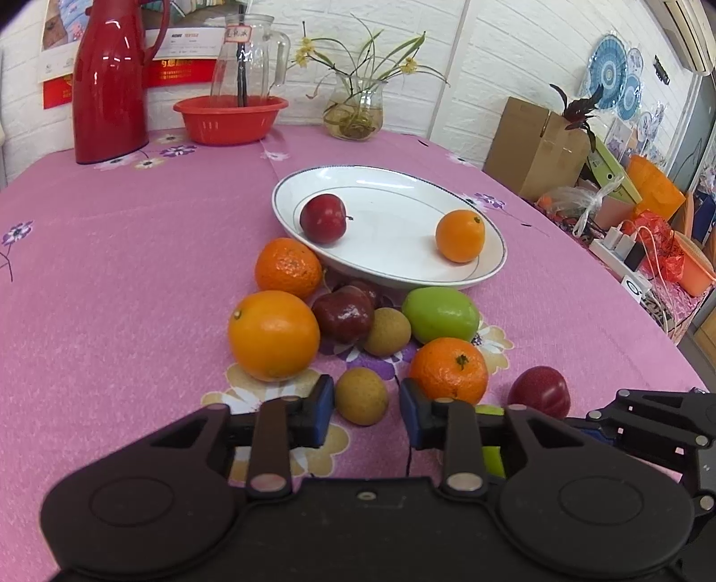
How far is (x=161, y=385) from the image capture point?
5.70 inches

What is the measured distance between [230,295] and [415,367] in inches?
4.91

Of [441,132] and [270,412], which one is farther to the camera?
[441,132]

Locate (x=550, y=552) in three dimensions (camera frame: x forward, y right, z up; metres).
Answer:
(0.037, 0.030, -0.040)

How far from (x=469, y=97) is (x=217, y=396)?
2.669 feet

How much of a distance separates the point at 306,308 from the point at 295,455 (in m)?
0.070

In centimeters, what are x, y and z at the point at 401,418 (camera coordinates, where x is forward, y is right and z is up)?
(16.3, 1.7, -5.7)

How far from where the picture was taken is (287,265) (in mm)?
182

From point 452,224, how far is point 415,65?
406 mm

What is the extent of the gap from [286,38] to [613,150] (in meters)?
1.334

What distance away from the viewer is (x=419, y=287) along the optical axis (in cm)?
19.8

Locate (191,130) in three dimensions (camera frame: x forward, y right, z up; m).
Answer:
(0.389, -0.258, 0.259)

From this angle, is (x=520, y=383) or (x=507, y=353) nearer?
(x=520, y=383)

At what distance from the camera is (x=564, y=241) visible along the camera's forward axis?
40.9 cm

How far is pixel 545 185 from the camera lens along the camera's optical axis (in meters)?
0.748

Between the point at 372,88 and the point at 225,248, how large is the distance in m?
0.435

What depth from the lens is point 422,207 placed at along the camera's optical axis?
33.5 cm

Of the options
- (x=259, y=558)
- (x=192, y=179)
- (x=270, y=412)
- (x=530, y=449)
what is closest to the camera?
(x=259, y=558)

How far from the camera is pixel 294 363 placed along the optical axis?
15.1cm

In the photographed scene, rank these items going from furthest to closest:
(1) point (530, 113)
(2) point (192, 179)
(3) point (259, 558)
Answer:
(1) point (530, 113)
(2) point (192, 179)
(3) point (259, 558)

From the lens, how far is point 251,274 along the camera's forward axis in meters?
0.221

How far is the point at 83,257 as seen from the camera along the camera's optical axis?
0.195 meters

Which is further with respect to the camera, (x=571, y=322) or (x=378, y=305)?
(x=571, y=322)
